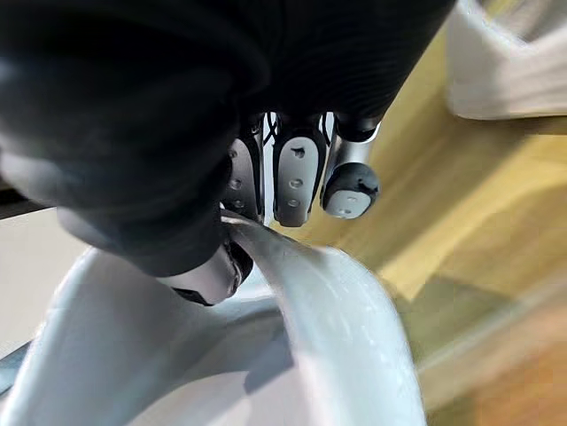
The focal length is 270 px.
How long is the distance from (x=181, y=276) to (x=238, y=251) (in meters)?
0.028

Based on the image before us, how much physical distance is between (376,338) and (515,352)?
0.408 ft

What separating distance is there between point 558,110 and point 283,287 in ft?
0.708

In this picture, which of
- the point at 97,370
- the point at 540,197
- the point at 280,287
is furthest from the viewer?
the point at 540,197

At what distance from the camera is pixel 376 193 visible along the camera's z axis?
114mm

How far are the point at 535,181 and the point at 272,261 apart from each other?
207 millimetres

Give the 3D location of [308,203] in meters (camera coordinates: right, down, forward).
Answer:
(0.015, -0.008, 0.119)

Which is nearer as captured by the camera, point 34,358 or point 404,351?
point 34,358

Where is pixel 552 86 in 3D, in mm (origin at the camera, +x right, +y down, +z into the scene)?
(169, -82, 158)

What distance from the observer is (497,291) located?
18.3cm

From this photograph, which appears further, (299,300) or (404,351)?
(404,351)

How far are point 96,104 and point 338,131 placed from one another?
77mm

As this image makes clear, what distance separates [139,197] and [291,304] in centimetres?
5.9

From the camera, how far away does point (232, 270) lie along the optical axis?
9.6 cm

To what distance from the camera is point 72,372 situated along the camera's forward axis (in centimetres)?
10.5

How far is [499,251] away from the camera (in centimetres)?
19.0

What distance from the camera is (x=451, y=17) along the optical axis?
188mm

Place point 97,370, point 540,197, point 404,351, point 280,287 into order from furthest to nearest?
1. point 540,197
2. point 404,351
3. point 97,370
4. point 280,287

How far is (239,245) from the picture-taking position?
99mm

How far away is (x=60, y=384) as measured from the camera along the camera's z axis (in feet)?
0.332

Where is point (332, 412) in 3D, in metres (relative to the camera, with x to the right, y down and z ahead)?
(0.016, 0.053, 0.074)

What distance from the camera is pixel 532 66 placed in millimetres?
161

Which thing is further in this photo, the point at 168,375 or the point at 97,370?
the point at 168,375
